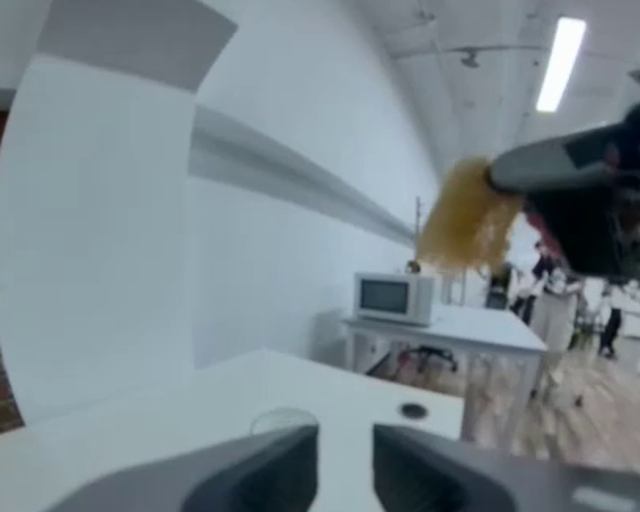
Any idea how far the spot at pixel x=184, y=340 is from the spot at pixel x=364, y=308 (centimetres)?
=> 90.6 centimetres
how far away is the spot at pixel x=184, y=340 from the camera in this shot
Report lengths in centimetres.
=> 52.1 centimetres
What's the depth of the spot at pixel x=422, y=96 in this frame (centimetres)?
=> 264.5 centimetres
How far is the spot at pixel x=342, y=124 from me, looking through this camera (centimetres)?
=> 123.6 centimetres
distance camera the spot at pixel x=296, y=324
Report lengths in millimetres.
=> 1154 millimetres
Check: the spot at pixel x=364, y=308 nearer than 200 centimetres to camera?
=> Yes
